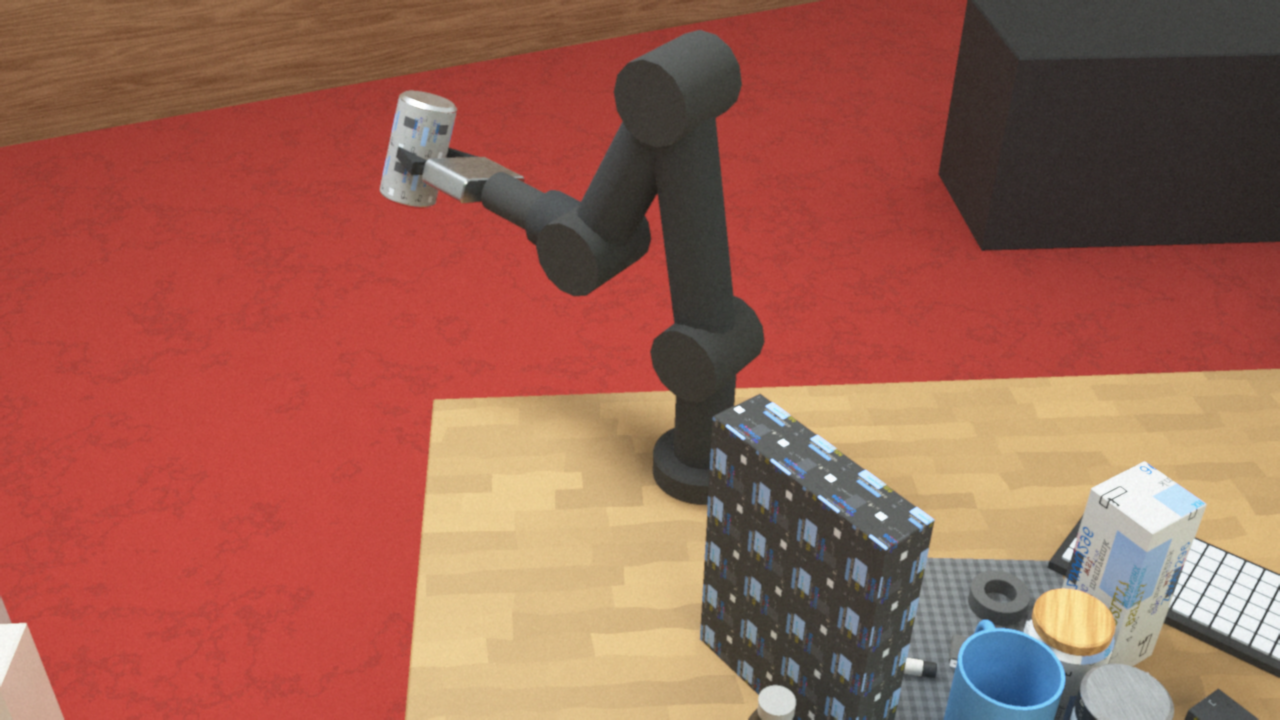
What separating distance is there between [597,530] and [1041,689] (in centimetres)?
47.5

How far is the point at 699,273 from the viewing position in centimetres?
125.3

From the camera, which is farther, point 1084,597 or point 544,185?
point 544,185

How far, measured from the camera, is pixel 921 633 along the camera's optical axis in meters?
1.247

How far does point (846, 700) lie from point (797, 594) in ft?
0.318

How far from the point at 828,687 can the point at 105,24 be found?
10.084 ft

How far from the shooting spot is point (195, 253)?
9.968 feet

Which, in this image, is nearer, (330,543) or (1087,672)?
(1087,672)

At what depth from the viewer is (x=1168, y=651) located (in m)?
1.232

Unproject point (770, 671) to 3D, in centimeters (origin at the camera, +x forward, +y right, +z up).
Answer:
(114.9, 11.8, -28.1)

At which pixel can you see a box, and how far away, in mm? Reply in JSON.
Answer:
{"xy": [1134, 554], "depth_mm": 1108}

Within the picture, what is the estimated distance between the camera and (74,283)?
2.925 m

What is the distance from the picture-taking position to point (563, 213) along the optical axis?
1328mm

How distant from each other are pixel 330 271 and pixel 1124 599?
221.7 cm

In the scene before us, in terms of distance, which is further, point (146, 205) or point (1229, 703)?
point (146, 205)

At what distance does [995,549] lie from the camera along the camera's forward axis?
1.343 metres

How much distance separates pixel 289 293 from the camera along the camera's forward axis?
290.2cm

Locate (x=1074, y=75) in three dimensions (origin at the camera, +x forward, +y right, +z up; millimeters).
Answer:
(2835, 966, 633)
